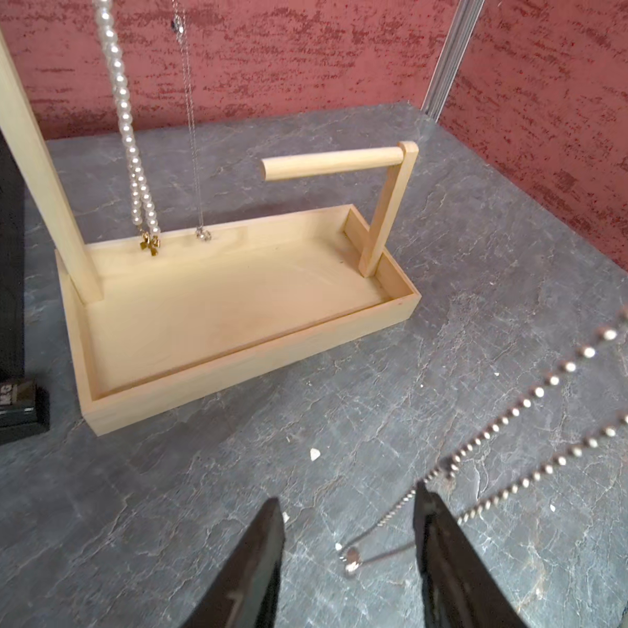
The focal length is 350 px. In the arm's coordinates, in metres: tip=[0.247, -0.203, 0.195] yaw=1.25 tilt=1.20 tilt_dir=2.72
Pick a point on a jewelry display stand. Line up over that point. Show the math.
Jewelry display stand: pixel (186, 321)
Going straight down, the gripper lands at: (281, 587)
Gap right in the image: about -0.113 m
Gap up in the image: about 0.184 m
Image right, in the arm's axes = (cos(yaw), sin(yaw)) = (cos(1.25), sin(1.25)) = (0.315, 0.949)
Image up, in the arm's axes = (-sin(yaw), cos(yaw)) = (-0.949, 0.315)
Move = gap right * image right + gap up * image up = -0.113 * (0.315, 0.949) + 0.184 * (-0.949, 0.315) = (-0.210, -0.049) m
Target = tip + move = (0.247, -0.203) + (-0.210, -0.049) = (0.037, -0.252) m
Length of the move = sqrt((-0.210)^2 + (-0.049)^2) = 0.216 m
Already lined up (within 0.02 m)? 0.216 >= 0.02, so no
